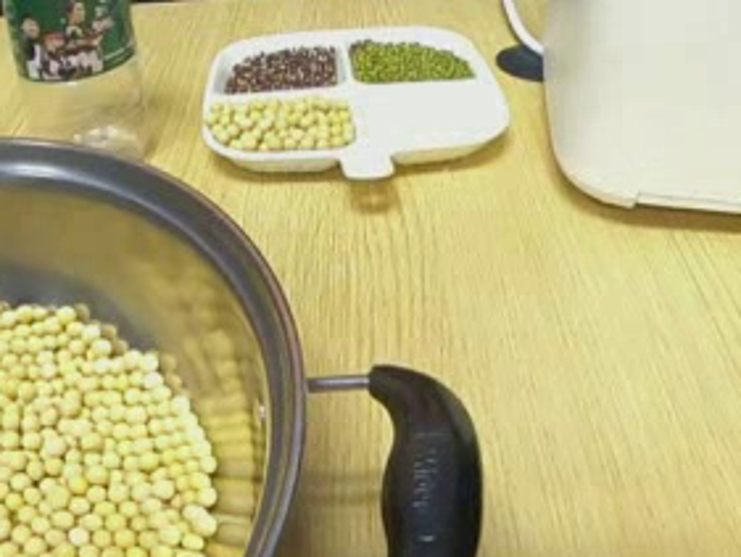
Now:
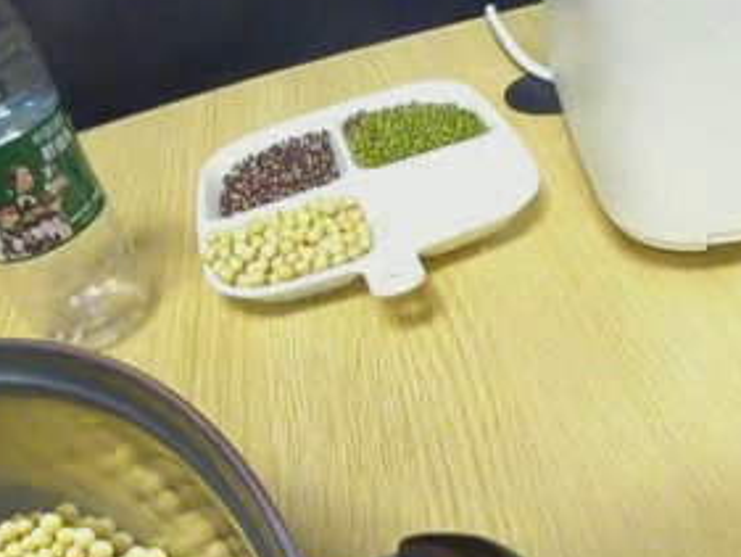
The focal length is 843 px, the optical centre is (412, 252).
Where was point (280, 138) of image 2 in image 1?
[292, 45]
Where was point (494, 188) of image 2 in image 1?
[467, 121]
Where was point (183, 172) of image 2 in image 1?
[198, 55]
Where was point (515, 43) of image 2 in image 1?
[517, 17]
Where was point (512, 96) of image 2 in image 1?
[503, 59]
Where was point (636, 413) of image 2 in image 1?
[539, 318]
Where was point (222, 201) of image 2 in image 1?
[229, 83]
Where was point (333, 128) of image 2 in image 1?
[341, 46]
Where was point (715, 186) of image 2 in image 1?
[654, 159]
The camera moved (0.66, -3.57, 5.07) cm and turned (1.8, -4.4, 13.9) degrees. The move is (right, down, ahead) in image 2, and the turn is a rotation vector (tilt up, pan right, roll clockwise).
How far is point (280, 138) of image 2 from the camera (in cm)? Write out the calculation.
Match in image 1: (292, 45)
Lens distortion: too large to triangulate
Depth ≈ 44.3 cm
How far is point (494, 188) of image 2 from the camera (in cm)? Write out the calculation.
Match in image 1: (467, 121)
Lens distortion: too large to triangulate
Depth ≈ 35.3 cm
